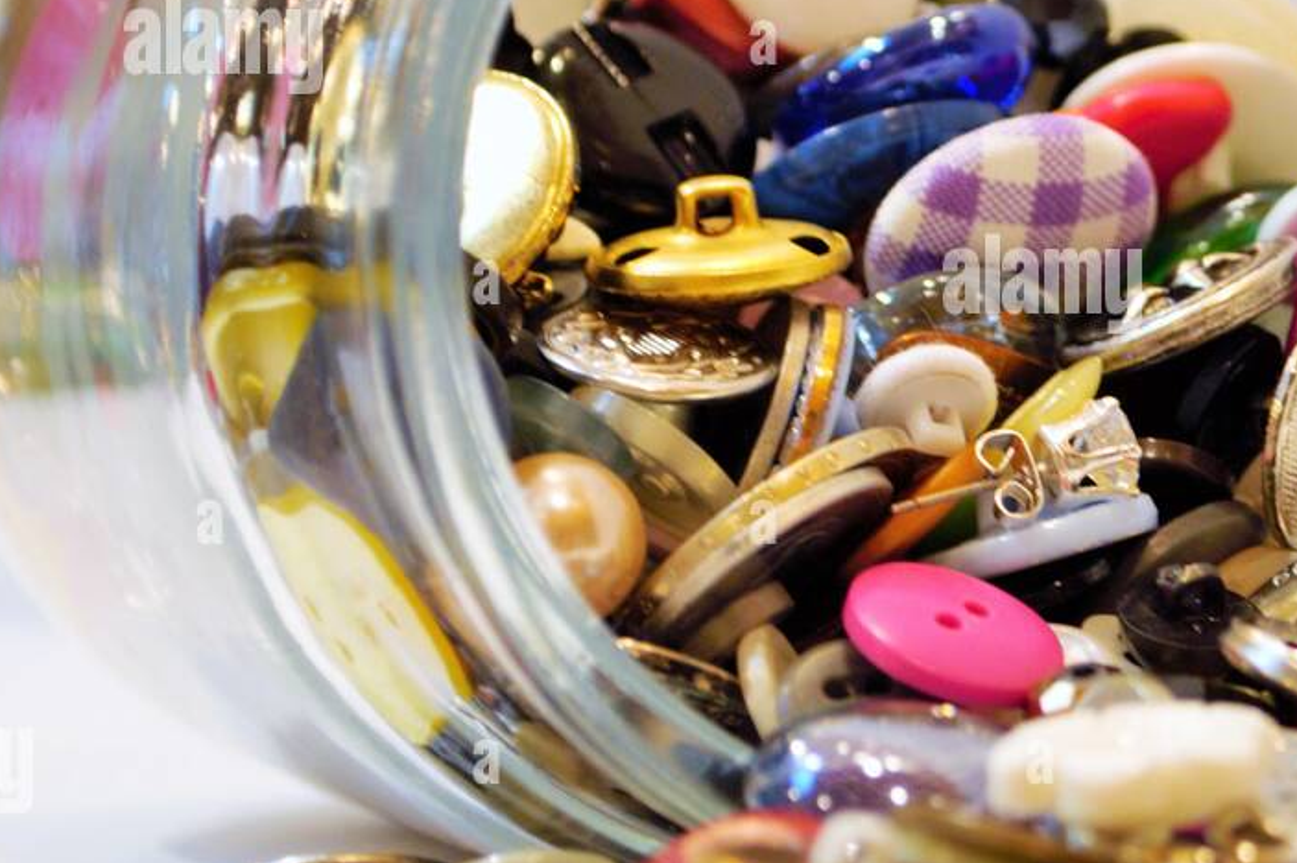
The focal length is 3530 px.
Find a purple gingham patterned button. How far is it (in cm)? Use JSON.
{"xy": [1015, 196], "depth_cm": 26.3}
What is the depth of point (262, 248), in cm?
21.5
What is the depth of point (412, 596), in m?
0.21
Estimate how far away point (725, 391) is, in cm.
24.5
